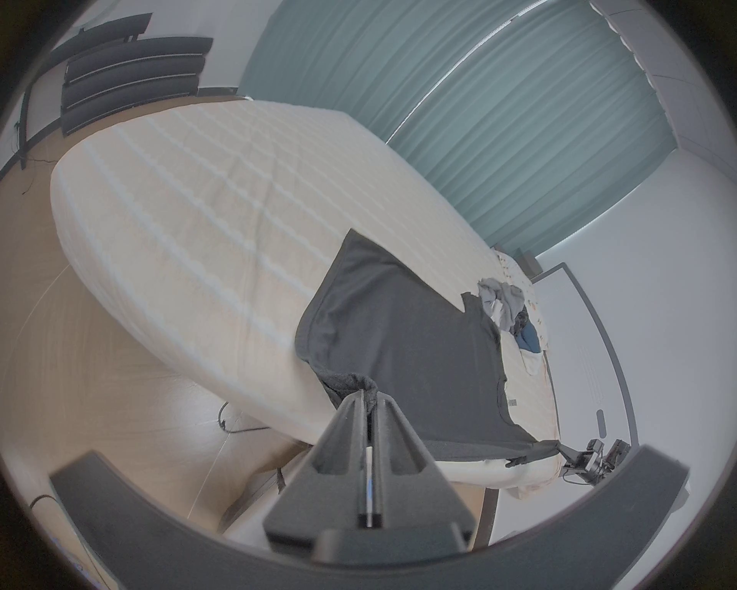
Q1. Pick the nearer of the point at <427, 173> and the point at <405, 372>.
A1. Closer: the point at <405, 372>

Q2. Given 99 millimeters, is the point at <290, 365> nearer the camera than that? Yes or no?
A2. No.

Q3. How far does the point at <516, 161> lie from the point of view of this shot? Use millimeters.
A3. I'd say 1129 millimeters.

